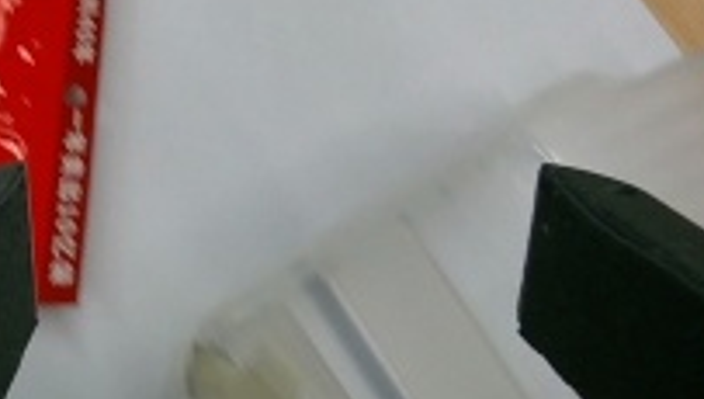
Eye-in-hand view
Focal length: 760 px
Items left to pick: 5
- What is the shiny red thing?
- It looks like a glossy red package or box with white printed characters along its edge.
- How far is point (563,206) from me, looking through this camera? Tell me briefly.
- Looking through the camera, point (563,206) is about 0.096 metres away.
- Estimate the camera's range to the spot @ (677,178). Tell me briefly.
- The camera is separated from the spot @ (677,178) by 0.333 metres.
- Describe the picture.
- Between two dark gripper fingers, a blurry, translucent whitish object lies on a white surface, with a shiny red item with white lettering at the left.
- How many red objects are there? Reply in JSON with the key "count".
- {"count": 1}
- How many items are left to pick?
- 5 items
